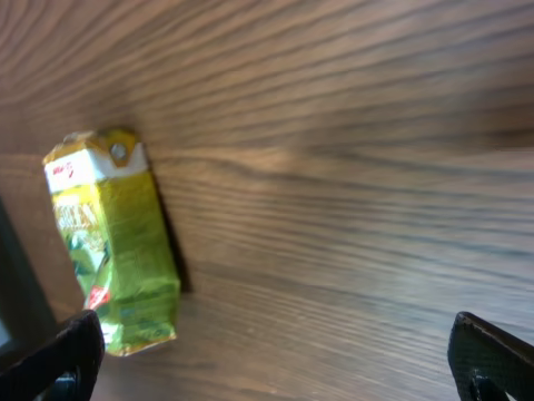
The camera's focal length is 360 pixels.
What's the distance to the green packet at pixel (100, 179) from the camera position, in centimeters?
19.0 cm
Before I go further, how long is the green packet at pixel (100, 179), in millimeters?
127 mm
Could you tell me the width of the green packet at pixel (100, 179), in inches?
2.2 in
